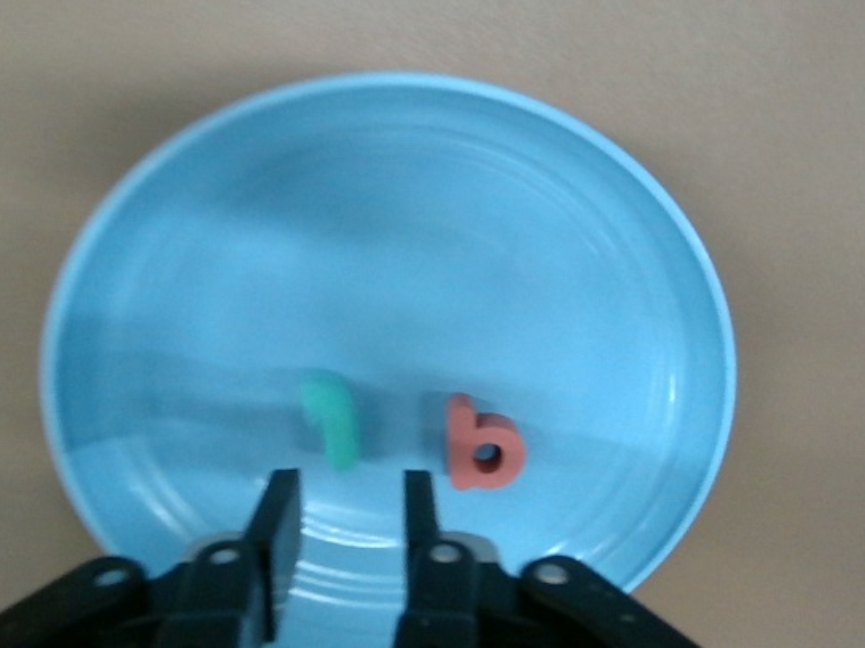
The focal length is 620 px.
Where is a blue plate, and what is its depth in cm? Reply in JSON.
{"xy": [623, 220], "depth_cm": 17.3}
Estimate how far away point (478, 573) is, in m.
0.12
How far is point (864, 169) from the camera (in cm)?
18.3
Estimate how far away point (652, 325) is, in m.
0.19
